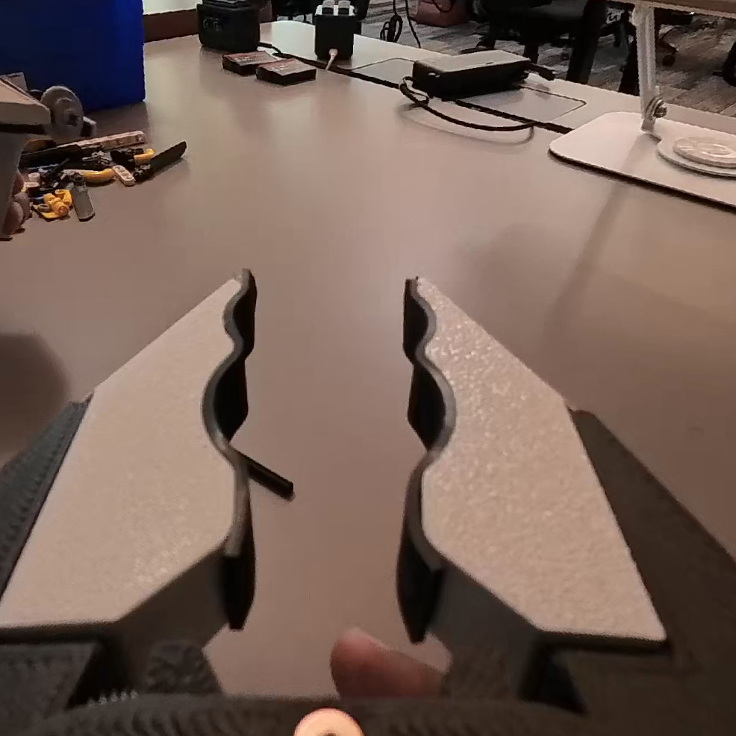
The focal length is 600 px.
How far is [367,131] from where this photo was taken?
21.01 inches

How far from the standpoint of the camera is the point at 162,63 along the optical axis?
68.6cm

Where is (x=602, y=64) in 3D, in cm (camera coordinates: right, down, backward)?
(137.3, -179.9, -354.4)

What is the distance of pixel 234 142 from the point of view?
1.632 feet

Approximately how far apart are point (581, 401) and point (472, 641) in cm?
21.6

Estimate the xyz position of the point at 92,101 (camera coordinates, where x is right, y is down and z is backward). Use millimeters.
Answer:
(-257, -248, -529)

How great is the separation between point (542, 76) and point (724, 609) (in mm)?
733

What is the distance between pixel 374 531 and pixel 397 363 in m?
0.093

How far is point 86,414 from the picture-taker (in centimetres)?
8.9

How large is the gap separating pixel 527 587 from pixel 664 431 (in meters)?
0.219

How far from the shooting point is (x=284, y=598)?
0.193 metres

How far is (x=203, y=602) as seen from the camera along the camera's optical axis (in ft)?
0.230

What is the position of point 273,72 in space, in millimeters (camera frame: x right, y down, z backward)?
(-104, -321, -628)

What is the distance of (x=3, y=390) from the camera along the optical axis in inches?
9.99

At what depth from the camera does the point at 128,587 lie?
0.066 m

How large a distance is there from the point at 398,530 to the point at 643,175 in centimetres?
38.7

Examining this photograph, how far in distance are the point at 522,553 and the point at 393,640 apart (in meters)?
0.129

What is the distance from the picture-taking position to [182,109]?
55.3 cm
